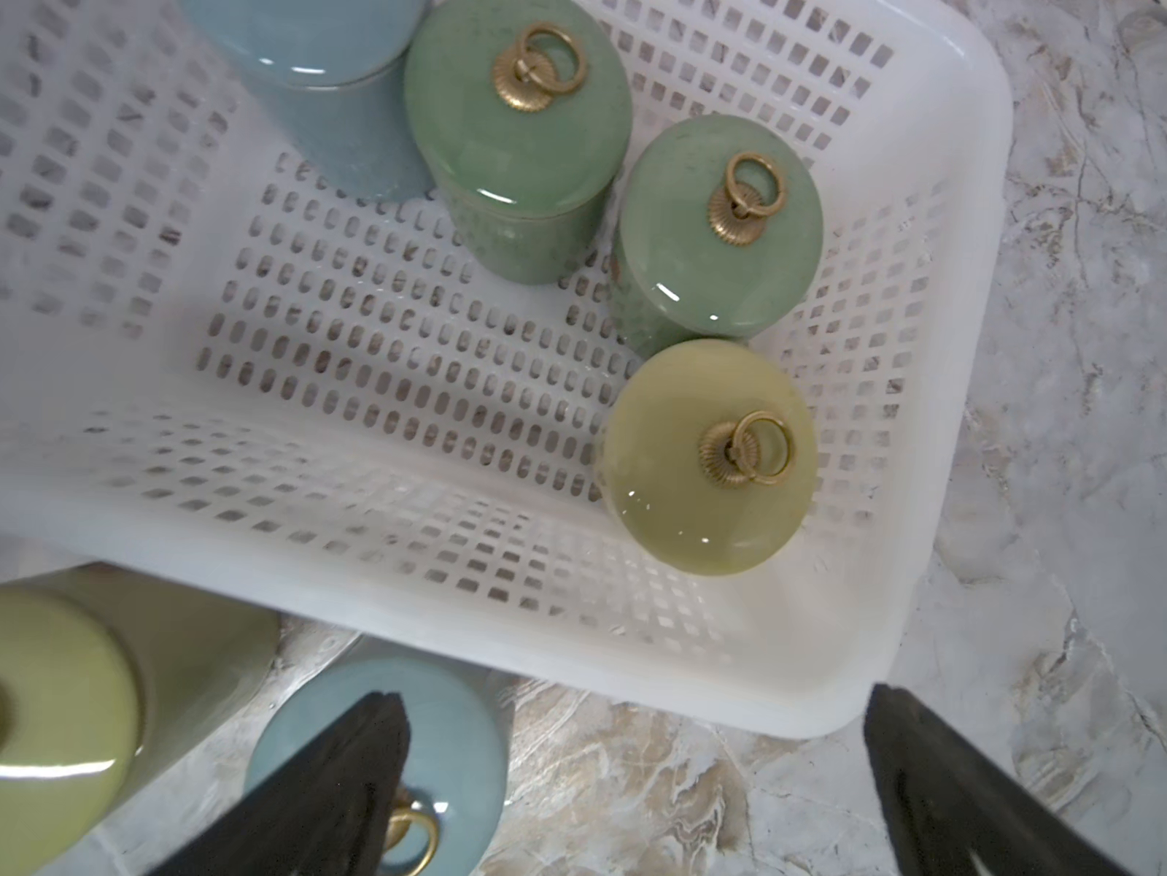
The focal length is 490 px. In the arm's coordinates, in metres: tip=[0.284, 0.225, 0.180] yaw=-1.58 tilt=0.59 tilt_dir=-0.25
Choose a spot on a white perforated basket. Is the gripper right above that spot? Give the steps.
White perforated basket: pixel (262, 403)
Where the gripper would land: (609, 623)
Gap right in the picture ≈ -0.156 m
Gap up in the picture ≈ 0.077 m
Picture right, in the arm's axes = (cos(yaw), sin(yaw)) = (cos(-1.58), sin(-1.58)) = (-0.009, -1.000)
Picture up, in the arm's axes = (-sin(yaw), cos(yaw)) = (1.000, -0.009)
Move = gap right × picture right + gap up × picture up = -0.156 × (-0.009, -1.000) + 0.077 × (1.000, -0.009) = (0.078, 0.155) m
Target = tip + move = (0.284, 0.225) + (0.078, 0.155) = (0.362, 0.380) m
Length of the move = √(0.078² + 0.155²) = 0.174 m
Lined up (within 0.02 m)? 0.174 ≥ 0.02, so no
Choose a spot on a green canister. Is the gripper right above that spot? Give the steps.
Green canister: pixel (515, 71)
Where the gripper would land: (609, 623)
Gap right in the picture ≈ -0.035 m
Gap up in the picture ≈ 0.168 m
Picture right, in the arm's axes = (cos(yaw), sin(yaw)) = (cos(-1.58), sin(-1.58)) = (-0.009, -1.000)
Picture up, in the arm's axes = (-sin(yaw), cos(yaw)) = (1.000, -0.009)
Move = gap right × picture right + gap up × picture up = -0.035 × (-0.009, -1.000) + 0.168 × (1.000, -0.009) = (0.168, 0.033) m
Target = tip + move = (0.284, 0.225) + (0.168, 0.033) = (0.452, 0.258) m
Length of the move = √(0.168² + 0.033²) = 0.171 m
Lined up (within 0.02 m)? 0.171 ≥ 0.02, so no
